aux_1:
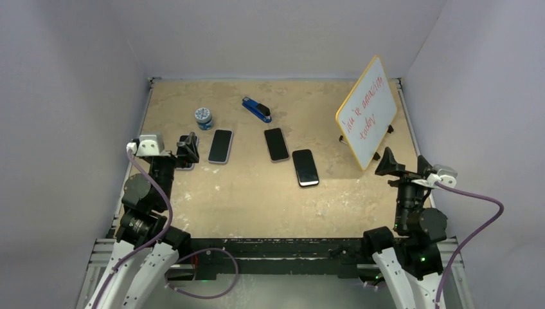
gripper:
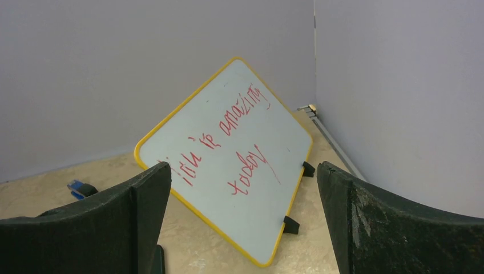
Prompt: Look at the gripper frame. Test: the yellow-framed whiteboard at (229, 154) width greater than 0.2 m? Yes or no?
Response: Yes.

